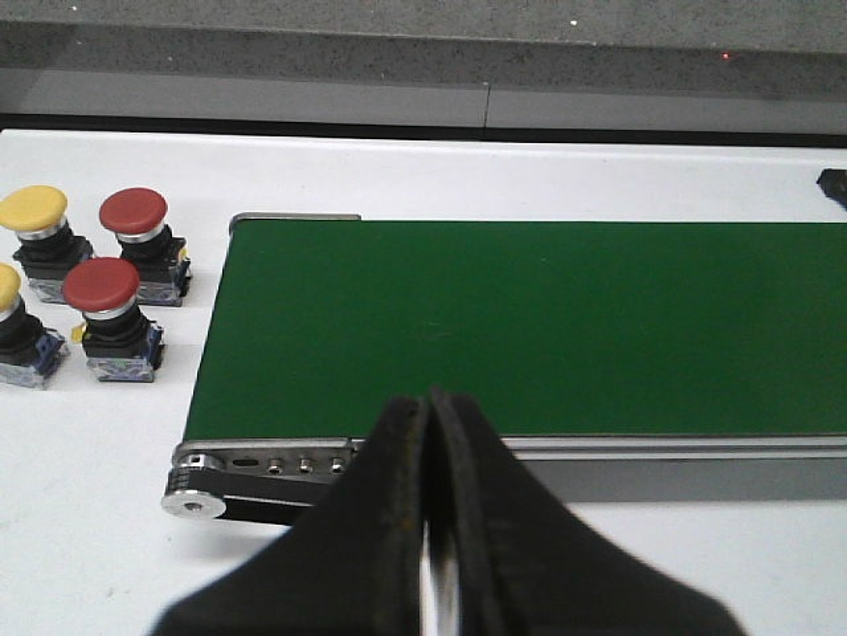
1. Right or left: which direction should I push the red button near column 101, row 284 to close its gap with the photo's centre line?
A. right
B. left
A. right
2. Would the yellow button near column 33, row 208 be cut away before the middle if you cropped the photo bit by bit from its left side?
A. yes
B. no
A. yes
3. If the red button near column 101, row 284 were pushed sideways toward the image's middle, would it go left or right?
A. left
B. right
B. right
